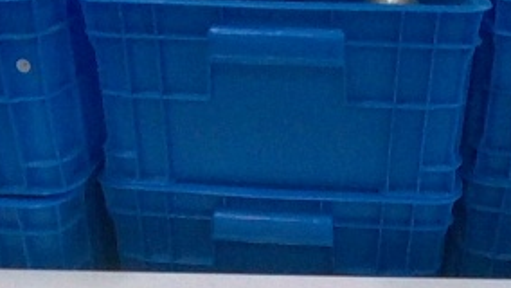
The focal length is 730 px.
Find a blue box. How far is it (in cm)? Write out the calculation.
Location: (330, 90)
Opposite edges: (96, 53), (468, 63)
Apparent size = √((468 − 96)² + (63 − 53)²) = 372 px
Actual size ≈ 29.0 cm
Depth = focal length × actual size / apparent size = 730 × 29.0 / 372 = 56.9 cm
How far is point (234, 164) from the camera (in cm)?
61.3
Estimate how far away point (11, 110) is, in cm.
55.8
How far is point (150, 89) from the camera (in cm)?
58.4
